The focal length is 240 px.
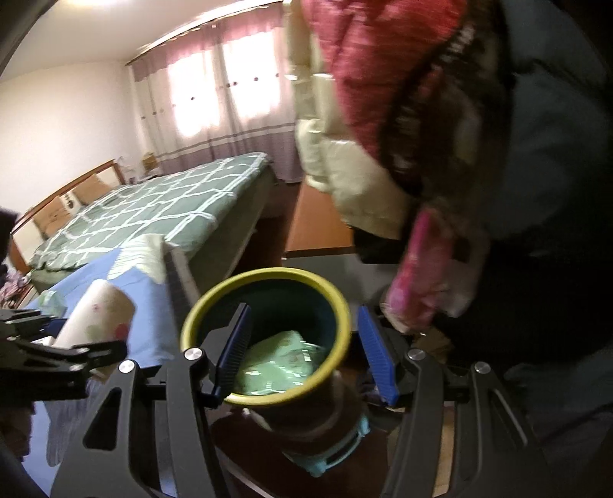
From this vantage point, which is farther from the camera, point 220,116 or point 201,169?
point 220,116

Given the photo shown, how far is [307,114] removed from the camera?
1.039 ft

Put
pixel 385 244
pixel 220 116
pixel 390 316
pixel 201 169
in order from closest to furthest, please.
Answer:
pixel 390 316 → pixel 385 244 → pixel 201 169 → pixel 220 116

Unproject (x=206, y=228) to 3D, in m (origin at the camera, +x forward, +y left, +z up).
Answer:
(0.967, 0.427, 0.096)

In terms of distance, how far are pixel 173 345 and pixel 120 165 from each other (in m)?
3.416

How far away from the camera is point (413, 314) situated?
0.244 meters

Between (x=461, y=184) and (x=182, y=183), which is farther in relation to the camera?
(x=182, y=183)

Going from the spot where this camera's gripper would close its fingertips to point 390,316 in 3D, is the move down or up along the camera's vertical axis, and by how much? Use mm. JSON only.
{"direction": "down", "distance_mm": 63}

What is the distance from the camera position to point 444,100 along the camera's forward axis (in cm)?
13.1

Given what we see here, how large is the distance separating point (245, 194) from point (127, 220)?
832 mm

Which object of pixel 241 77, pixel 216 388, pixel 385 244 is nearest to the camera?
pixel 216 388

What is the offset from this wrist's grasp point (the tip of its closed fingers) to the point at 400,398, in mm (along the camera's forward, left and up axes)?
(-70, -29, -10)

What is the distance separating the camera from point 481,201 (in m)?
0.148

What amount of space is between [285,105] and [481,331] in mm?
2932

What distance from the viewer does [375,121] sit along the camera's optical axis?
6.79 inches

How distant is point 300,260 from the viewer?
667 mm

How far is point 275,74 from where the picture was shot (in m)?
2.229

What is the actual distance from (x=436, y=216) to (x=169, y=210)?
132.5 centimetres

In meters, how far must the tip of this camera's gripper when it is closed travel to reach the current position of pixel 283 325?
0.312

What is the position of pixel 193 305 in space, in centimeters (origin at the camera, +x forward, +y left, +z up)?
(58.6, 30.3, -14.9)

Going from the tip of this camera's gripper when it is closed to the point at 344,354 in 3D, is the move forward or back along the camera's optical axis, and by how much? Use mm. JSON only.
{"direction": "forward", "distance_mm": 120}

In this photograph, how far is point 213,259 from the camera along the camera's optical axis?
105.7 centimetres

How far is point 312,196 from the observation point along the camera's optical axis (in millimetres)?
983

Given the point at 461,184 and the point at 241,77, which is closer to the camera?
the point at 461,184

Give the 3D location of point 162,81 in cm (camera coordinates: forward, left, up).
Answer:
(220.6, 198.0, 236.8)

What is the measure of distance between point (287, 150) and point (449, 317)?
9.273 ft

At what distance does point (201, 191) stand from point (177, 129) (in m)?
2.168
